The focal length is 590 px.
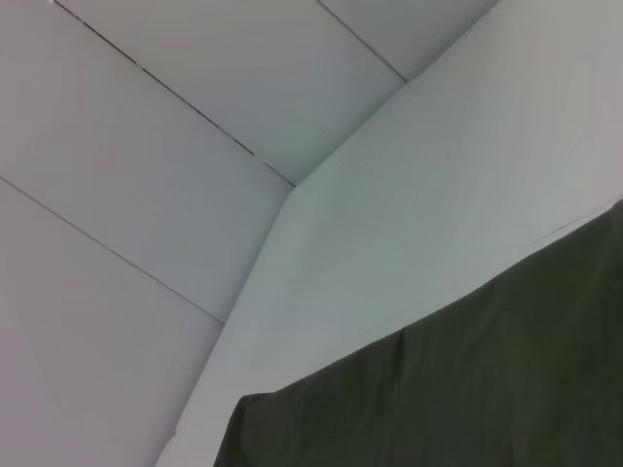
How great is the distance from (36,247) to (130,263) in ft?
0.515

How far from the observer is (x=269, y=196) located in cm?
132.2

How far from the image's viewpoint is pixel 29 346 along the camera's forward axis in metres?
0.919

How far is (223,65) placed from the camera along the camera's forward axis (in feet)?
3.877

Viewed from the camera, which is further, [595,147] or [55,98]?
[55,98]

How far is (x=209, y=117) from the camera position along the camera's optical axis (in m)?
1.294

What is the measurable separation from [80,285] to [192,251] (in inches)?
8.78

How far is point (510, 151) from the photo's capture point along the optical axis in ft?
1.843

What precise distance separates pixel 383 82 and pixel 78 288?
0.644 m

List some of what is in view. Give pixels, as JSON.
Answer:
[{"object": "shirt", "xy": [467, 390]}]

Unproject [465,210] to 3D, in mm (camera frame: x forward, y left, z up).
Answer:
(562, -141, 23)

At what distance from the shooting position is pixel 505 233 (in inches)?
18.85

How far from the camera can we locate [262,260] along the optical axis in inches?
45.86

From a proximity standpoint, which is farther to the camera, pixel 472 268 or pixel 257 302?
pixel 257 302

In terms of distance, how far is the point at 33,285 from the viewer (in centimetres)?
96.2

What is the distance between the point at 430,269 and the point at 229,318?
63.4 centimetres

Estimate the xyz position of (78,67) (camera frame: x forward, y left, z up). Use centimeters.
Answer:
(118.3, 47.4, 33.2)

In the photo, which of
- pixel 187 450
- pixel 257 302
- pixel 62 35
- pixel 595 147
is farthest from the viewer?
pixel 62 35
